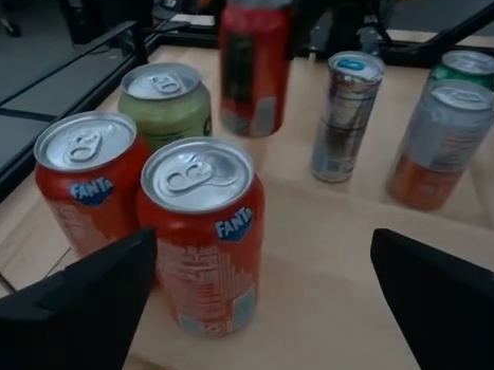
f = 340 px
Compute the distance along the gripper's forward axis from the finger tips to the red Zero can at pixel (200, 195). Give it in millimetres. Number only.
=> 50
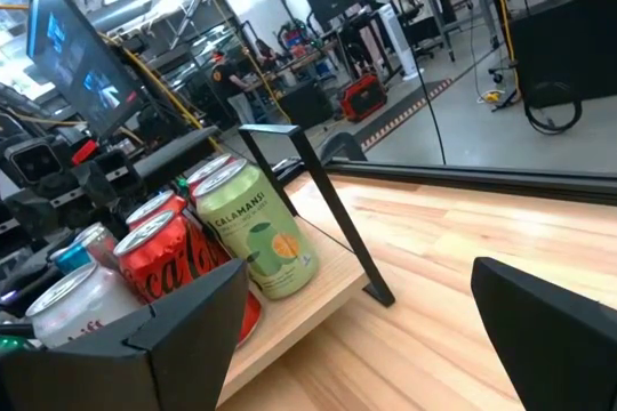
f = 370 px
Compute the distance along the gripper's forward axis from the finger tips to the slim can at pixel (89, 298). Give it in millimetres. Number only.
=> 126
